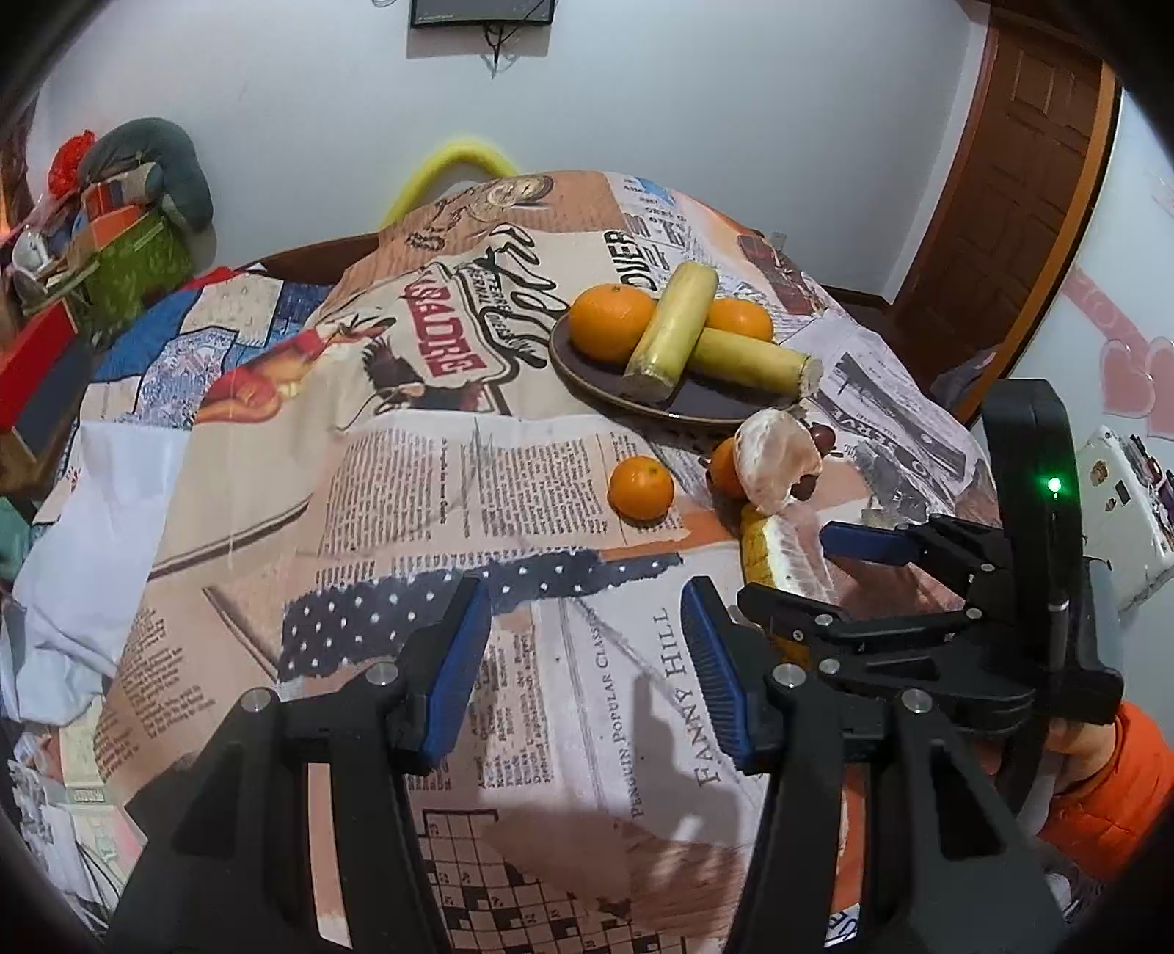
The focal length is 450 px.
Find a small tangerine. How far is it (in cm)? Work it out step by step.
Location: (640, 489)
Edges: (640, 456), (640, 526)
Size in pixels = 526 - 456 = 70 px
Real size: about 3.6 cm
Depth = focal length * real size / size in pixels = 450 * 3.6 / 70 = 23.1 cm
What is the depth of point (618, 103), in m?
1.08
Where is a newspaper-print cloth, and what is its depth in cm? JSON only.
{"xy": [441, 514], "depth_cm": 21.0}
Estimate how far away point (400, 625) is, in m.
0.17
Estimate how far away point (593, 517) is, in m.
0.23
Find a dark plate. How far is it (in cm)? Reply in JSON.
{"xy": [705, 404], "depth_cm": 30.3}
